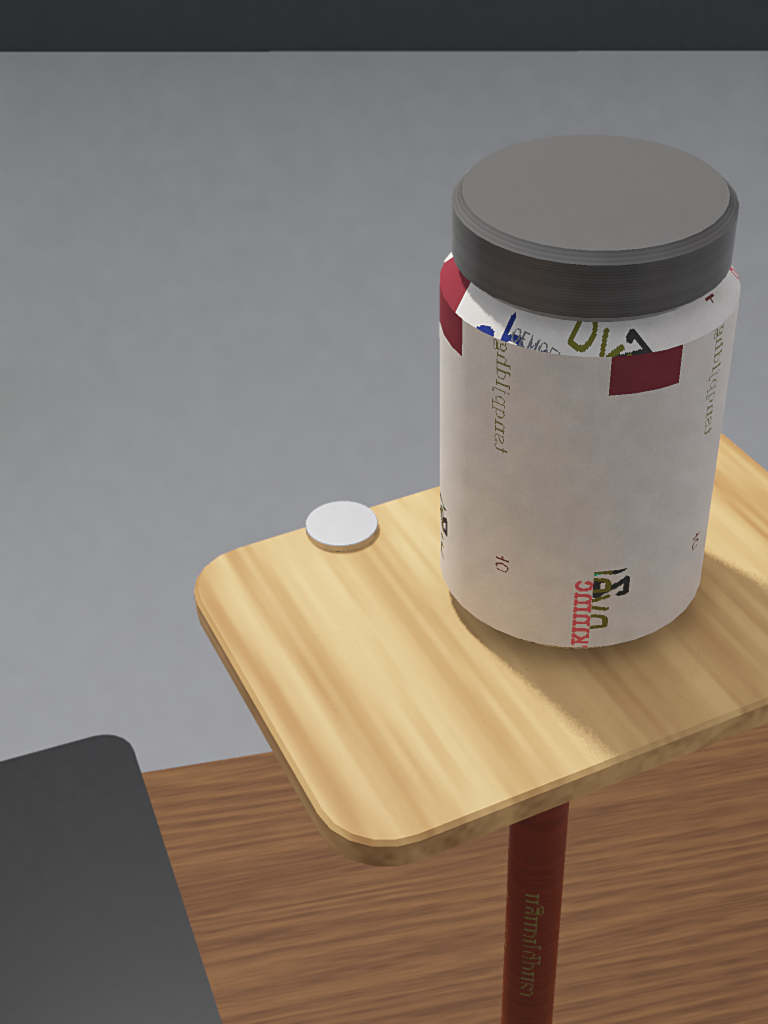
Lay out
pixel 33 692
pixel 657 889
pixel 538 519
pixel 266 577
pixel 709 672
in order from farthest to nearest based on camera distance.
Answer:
1. pixel 33 692
2. pixel 657 889
3. pixel 266 577
4. pixel 709 672
5. pixel 538 519

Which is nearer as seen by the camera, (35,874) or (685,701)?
(685,701)

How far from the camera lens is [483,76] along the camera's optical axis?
11.140 ft

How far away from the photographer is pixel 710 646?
331 millimetres

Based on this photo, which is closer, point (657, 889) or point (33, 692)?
point (657, 889)

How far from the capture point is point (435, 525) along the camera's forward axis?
0.369 m

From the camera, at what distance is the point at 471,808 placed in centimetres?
29.5

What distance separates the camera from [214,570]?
35.7cm

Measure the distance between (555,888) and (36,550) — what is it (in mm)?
1730

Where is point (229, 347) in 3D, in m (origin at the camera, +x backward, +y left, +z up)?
(-2.468, 0.259, 0.276)

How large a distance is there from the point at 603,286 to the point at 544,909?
20.3 centimetres

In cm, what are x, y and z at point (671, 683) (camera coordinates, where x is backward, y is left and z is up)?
(-32.2, -6.3, -3.8)

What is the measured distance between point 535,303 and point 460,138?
2946 millimetres

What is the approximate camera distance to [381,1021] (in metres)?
0.524

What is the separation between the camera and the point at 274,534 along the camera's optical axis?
206.5cm

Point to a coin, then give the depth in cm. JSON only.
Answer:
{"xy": [341, 526], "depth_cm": 36.6}

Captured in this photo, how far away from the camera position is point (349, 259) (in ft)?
8.875

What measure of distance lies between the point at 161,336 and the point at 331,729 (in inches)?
88.42
